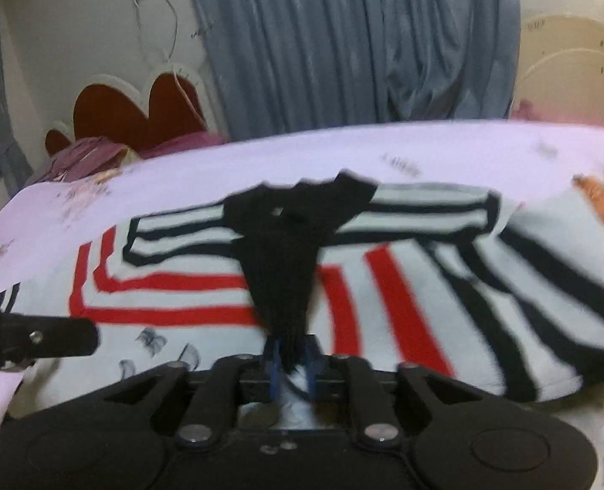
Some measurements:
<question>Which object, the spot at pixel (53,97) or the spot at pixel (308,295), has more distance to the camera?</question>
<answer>I'd go with the spot at pixel (53,97).</answer>
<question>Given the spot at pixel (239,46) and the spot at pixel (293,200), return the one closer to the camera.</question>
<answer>The nearer one is the spot at pixel (293,200).</answer>
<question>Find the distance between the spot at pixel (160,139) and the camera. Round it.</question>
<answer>The depth is 158 cm.</answer>
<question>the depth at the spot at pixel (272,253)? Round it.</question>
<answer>About 24 cm from the camera.</answer>
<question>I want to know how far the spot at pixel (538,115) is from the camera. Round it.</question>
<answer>That's 110 cm.</answer>
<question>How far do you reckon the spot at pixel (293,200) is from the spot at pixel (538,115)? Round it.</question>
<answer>About 151 cm, straight-line.</answer>
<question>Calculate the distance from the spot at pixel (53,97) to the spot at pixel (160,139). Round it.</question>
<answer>I get 99 cm.</answer>
